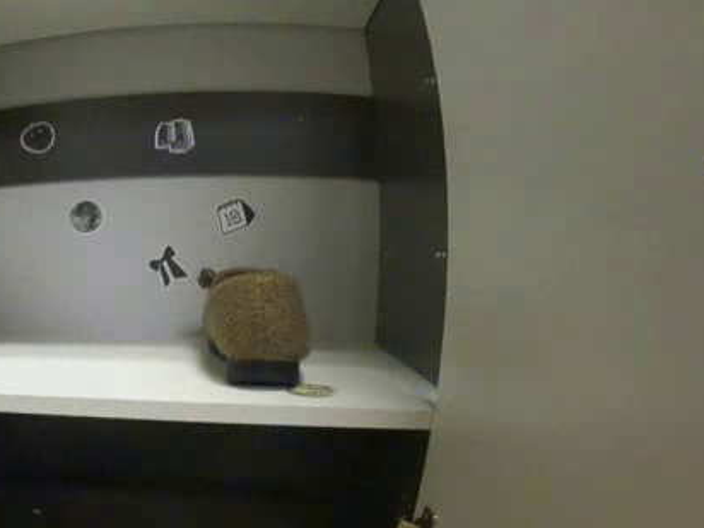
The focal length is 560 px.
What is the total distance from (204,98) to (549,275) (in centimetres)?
49.2

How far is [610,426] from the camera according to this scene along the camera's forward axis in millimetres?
207

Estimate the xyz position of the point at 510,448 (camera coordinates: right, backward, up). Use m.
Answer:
(0.091, -0.272, -0.102)

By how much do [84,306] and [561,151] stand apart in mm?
545

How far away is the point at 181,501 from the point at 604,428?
0.465 meters

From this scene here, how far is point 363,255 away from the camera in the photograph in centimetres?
64.4

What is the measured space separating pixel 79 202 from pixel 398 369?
41.7cm

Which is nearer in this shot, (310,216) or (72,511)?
(72,511)

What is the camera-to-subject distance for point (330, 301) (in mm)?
637

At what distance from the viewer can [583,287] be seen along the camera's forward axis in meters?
0.241

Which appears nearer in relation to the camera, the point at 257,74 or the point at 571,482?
the point at 571,482

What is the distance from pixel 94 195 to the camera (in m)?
0.587

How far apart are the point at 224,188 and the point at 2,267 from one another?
0.292m

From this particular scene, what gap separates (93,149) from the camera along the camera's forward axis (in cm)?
58.7

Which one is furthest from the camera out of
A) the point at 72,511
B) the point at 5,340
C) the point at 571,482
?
the point at 5,340

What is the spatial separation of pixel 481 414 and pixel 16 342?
0.491 m

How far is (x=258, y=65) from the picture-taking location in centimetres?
63.0

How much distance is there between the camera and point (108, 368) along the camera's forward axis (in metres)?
0.425

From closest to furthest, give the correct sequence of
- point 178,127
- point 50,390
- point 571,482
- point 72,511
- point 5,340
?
point 571,482 → point 50,390 → point 72,511 → point 5,340 → point 178,127

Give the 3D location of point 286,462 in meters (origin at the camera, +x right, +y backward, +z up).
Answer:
(-0.068, -0.584, -0.256)

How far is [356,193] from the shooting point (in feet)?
2.110

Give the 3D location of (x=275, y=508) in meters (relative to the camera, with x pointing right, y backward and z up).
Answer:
(-0.069, -0.521, -0.291)
